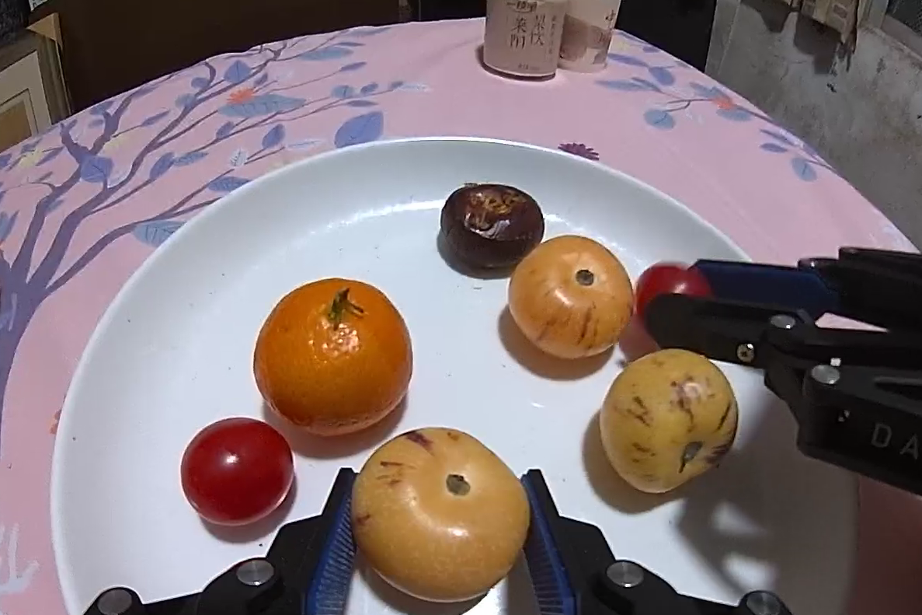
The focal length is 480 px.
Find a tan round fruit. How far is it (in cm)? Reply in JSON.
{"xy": [438, 511], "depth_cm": 9.5}
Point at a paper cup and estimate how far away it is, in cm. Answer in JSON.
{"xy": [589, 2], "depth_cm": 30.3}
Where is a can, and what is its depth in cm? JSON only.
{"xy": [524, 20], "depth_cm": 29.8}
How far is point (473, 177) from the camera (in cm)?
20.2
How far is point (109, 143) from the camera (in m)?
0.282
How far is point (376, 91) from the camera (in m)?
0.309
